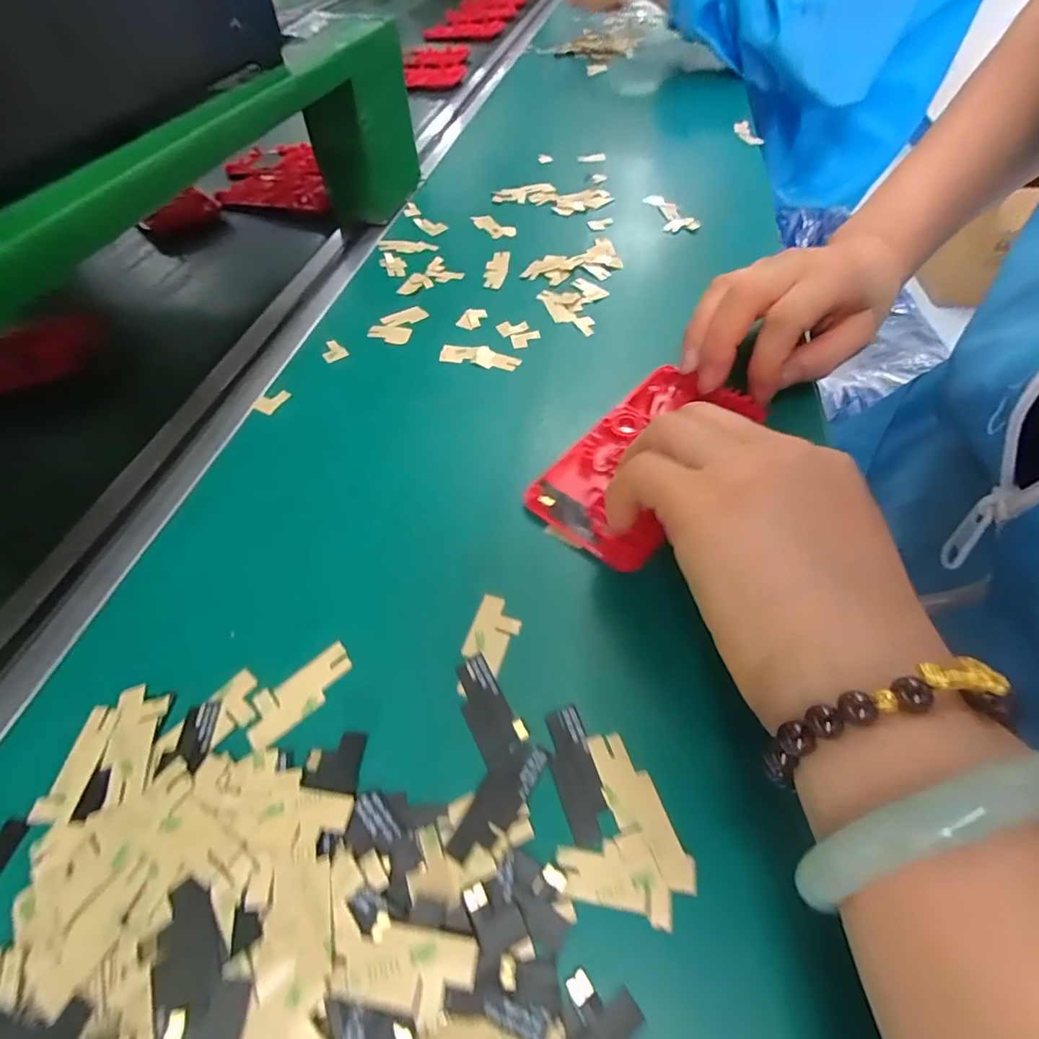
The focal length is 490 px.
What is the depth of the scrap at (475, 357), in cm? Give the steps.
Opposite edges: (440, 350), (521, 363)
Real size ≈ 4.9 cm
Size in the image = sqrt((521 - 440)^2 + (363 - 350)^2) = 82 px
Depth = focal length * real size / size in the image = 490 * 4.9 / 82 = 29.3 cm
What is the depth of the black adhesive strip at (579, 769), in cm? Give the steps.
Opposite edges: (556, 709), (598, 847)
Real size ≈ 4.8 cm
Size in the image = sqrt((598 - 556)^2 + (847 - 709)^2) = 144 px
Depth = focal length * real size / size in the image = 490 * 4.8 / 144 = 16.3 cm
